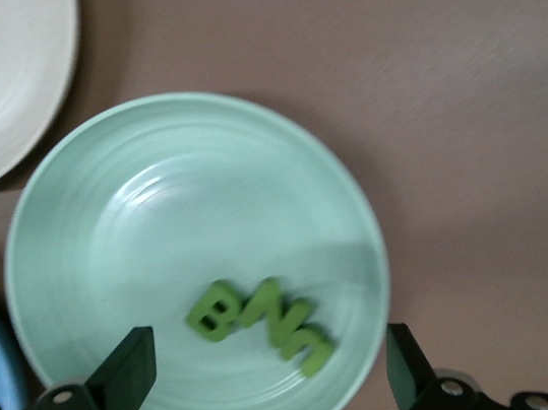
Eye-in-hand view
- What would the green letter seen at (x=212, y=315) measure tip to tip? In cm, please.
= 3.1
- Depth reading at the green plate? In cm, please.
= 21.6
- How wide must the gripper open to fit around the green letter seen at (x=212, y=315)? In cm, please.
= 2.1
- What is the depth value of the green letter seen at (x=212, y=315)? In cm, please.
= 21.7
